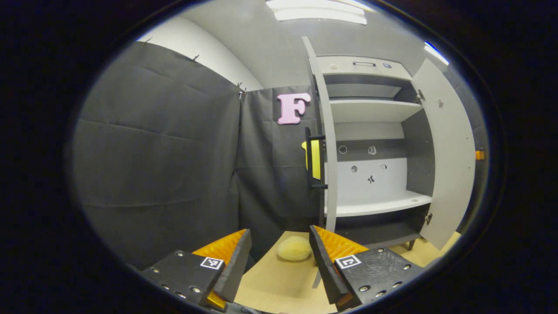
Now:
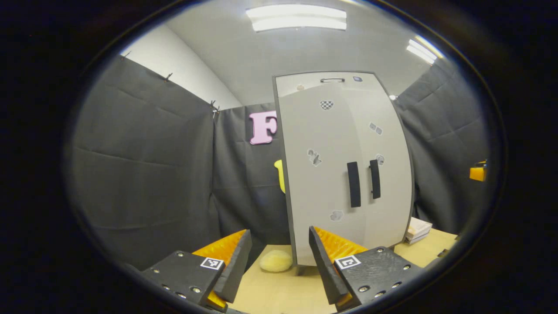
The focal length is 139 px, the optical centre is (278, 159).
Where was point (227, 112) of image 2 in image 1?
[254, 93]
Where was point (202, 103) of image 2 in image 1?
[229, 84]
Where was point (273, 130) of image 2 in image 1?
[301, 111]
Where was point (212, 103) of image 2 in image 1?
[238, 84]
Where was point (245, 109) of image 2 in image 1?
[272, 91]
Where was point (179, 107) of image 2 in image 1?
[206, 86]
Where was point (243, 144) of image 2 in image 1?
[270, 123]
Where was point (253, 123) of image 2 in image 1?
[281, 104]
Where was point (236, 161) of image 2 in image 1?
[263, 140]
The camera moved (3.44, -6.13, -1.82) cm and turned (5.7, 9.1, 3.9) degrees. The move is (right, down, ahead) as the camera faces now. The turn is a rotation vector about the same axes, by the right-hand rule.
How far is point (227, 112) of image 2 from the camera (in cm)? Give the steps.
Match in image 1: (254, 93)
Lens distortion: too large to triangulate
Depth by eye ≈ 123.6 cm
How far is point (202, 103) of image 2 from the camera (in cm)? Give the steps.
Match in image 1: (229, 84)
Lens distortion: too large to triangulate
Depth by eye ≈ 107.5 cm
